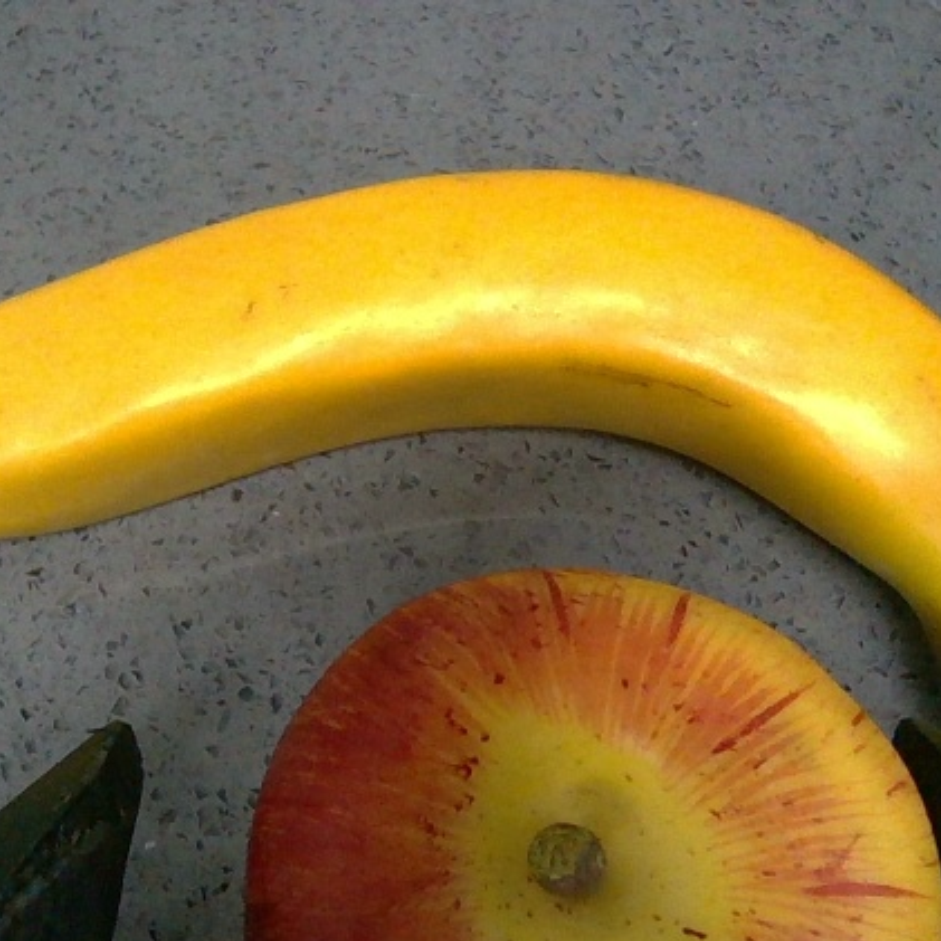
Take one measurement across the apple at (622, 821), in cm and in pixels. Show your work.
Actual size ≈ 6.0 cm
Endpoints: (253, 821), (926, 821)
Apparent size = 926 - 253 = 673 px
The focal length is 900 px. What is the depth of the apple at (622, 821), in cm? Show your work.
Depth = focal length × actual size / apparent size = 900 × 6.0 / 673 = 8.0 cm
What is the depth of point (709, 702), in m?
0.081
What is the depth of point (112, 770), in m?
0.090
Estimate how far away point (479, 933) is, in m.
0.074
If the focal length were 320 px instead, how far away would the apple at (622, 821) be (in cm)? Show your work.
Depth = focal length × actual size / apparent size = 320 × 6.0 / 673 = 2.9 cm
